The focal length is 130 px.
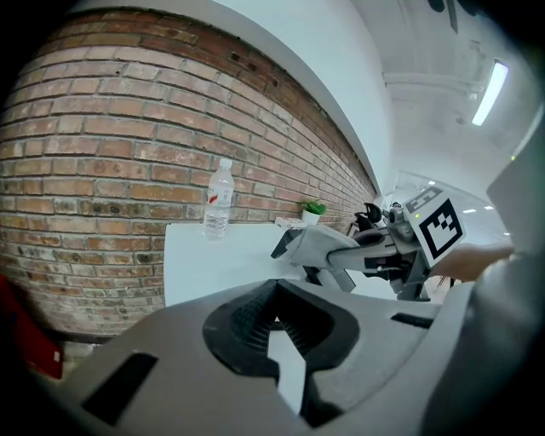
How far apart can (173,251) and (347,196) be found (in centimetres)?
145.0

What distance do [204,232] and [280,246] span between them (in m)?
0.23

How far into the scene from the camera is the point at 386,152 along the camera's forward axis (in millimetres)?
1439

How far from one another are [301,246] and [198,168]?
0.39 meters

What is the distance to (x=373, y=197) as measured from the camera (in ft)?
7.57

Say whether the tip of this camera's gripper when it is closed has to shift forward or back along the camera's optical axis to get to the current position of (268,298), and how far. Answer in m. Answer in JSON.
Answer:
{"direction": "back", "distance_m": 0.021}

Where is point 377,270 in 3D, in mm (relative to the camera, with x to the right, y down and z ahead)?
(142, 73, 140)

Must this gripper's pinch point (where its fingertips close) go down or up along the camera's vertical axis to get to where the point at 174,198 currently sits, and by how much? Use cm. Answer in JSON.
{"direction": "up", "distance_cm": 11.3}

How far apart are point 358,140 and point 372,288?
0.92 meters

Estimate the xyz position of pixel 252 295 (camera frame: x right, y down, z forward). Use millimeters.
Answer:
(-14, 53, 78)

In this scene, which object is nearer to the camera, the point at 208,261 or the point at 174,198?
the point at 208,261

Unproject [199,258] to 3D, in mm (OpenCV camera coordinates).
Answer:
(-170, 95, 266)

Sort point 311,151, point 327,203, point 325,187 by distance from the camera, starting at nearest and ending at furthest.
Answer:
1. point 311,151
2. point 325,187
3. point 327,203

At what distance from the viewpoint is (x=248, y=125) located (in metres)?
0.41

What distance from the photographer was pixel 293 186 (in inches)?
26.49

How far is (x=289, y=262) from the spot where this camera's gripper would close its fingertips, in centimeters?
25.6

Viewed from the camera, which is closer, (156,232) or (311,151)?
(156,232)

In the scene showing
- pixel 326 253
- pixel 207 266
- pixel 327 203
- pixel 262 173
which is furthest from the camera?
pixel 327 203

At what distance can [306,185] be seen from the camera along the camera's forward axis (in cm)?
73.8

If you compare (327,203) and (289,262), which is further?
(327,203)

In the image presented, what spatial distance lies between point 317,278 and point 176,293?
10.15 inches

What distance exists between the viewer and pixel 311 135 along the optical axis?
624mm

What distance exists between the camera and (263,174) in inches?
21.05

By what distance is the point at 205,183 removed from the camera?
40.0 cm

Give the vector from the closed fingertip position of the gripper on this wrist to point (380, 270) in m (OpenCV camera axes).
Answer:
(0.137, 0.019, 0.029)

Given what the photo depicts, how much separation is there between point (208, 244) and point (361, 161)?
1450 millimetres

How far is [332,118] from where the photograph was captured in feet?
2.03
